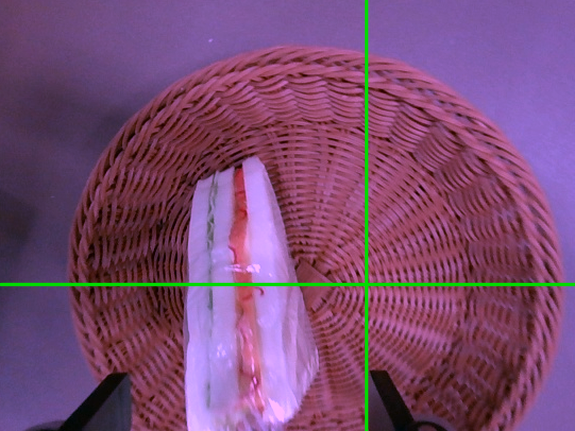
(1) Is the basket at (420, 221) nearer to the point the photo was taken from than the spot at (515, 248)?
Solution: no
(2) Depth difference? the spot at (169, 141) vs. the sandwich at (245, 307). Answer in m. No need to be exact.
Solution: 0.05 m
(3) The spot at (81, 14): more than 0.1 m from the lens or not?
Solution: yes
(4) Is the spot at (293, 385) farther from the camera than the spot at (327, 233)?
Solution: no
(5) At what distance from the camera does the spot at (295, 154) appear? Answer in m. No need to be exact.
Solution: 0.27 m
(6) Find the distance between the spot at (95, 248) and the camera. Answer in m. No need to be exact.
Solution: 0.25 m
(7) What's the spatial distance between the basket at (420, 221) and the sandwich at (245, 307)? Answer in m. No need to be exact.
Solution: 0.13 m
